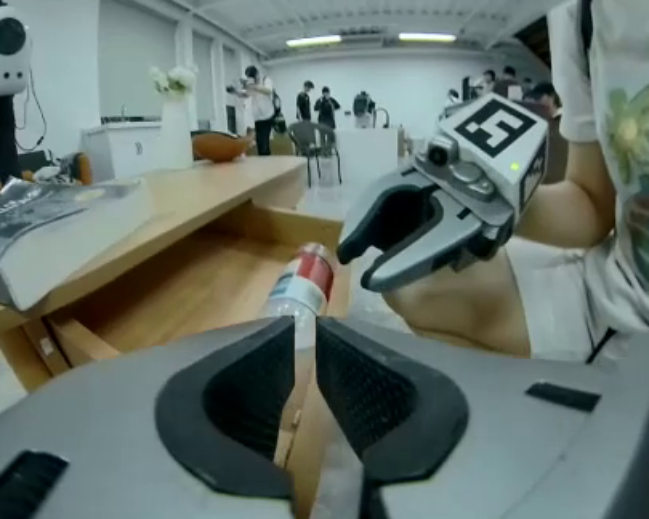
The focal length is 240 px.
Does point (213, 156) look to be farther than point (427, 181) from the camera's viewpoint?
Yes

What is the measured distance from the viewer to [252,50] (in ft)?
13.449

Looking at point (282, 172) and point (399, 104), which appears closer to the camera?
point (282, 172)

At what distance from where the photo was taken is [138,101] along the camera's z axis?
2111 mm

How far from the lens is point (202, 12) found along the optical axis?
2.228 meters

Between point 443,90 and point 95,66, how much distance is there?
646.2 cm

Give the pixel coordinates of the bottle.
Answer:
[303, 284]

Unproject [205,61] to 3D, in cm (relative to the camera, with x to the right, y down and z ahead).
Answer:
(-211.6, -347.8, 307.4)

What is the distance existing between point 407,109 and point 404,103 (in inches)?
6.72

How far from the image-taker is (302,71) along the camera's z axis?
4.638 meters

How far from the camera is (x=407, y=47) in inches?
159.37

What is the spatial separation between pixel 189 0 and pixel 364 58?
3985mm

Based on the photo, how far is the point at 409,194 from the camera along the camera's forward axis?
0.587 ft

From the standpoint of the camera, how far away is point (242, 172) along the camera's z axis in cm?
52.5

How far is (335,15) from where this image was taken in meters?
3.125

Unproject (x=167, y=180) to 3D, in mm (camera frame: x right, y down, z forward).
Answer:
(-350, -164, 451)

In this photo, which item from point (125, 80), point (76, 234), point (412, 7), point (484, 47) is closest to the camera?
point (76, 234)

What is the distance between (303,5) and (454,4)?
2724mm
